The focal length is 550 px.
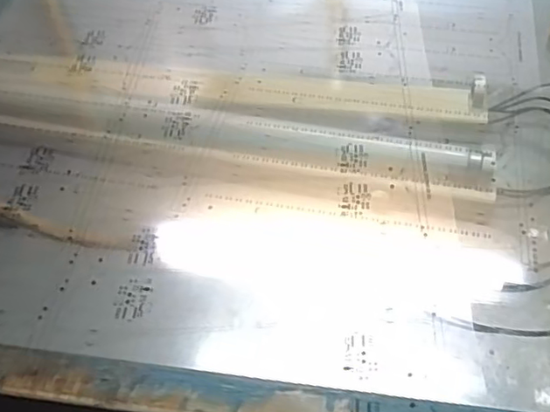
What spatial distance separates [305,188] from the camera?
353mm

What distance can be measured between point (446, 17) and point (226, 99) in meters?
0.200

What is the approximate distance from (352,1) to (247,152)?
187 millimetres

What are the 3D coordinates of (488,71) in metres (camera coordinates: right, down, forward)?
(0.164, -0.104, 0.399)

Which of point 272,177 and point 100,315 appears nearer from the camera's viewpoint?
point 100,315

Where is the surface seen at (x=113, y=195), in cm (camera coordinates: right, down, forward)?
(-10.1, -0.9, 36.5)

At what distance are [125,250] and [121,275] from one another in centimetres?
1.6

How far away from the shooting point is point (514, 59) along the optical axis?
404 millimetres

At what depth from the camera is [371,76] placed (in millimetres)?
407

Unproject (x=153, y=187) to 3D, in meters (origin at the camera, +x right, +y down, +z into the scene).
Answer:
(-0.077, -0.015, 0.366)

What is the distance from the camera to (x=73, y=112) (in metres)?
0.413

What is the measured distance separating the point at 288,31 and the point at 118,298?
0.818ft

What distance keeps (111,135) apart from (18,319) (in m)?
0.132

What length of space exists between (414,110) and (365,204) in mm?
89

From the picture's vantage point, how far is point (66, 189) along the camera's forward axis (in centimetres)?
37.1

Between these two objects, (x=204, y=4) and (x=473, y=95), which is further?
(x=204, y=4)

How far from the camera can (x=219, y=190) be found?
35.9cm

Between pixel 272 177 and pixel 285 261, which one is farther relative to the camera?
pixel 272 177

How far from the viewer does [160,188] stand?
1.195 ft

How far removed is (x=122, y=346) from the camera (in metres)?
0.313

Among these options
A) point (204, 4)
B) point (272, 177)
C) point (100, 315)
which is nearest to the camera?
point (100, 315)

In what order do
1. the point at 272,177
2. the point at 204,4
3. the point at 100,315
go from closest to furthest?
the point at 100,315
the point at 272,177
the point at 204,4

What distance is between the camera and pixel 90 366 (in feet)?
1.019
